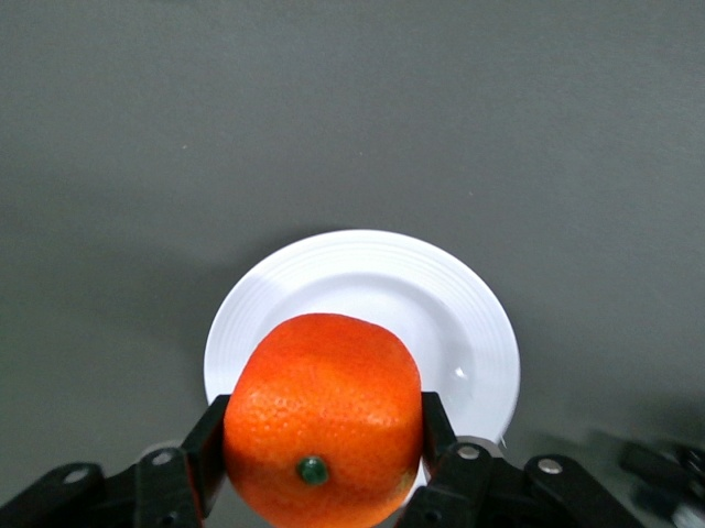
**Compute the depth of the spot at pixel (158,99) in camera coordinates. Use cm. Return JSON.**
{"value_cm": 27.9}

**Compute the depth of the spot at pixel (119,319) in camera coordinates. Use cm. Return JSON.**
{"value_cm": 32.3}

**Compute the depth of the spot at pixel (53,507) in camera coordinates. Use cm. Return JSON.**
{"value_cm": 9.3}

**Compute the depth of the spot at pixel (262,429) in camera coordinates. Use cm. Return JSON.**
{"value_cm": 12.3}

